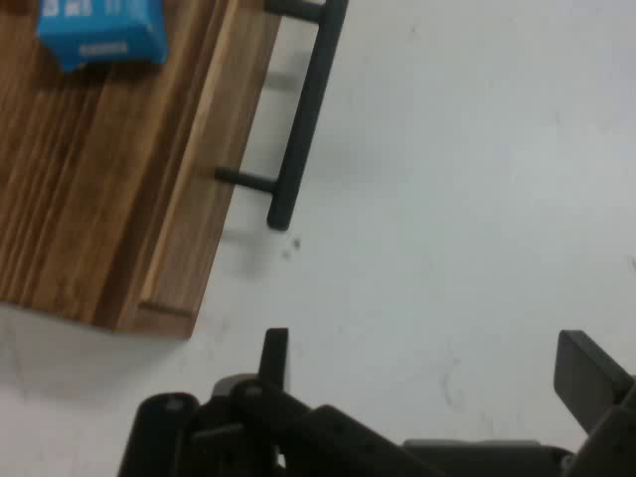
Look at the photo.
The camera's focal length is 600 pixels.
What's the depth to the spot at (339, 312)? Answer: 44.5 centimeters from the camera.
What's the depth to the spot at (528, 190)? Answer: 45.1 centimeters from the camera.
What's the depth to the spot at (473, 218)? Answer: 45.1 centimeters from the camera.
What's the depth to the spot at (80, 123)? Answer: 33.4 centimeters from the camera.
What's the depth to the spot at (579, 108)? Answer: 45.9 centimeters from the camera.
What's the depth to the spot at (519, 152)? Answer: 45.7 centimeters from the camera.
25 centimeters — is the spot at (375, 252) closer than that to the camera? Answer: No.
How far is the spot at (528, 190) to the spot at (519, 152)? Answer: Estimated: 3.0 centimeters.
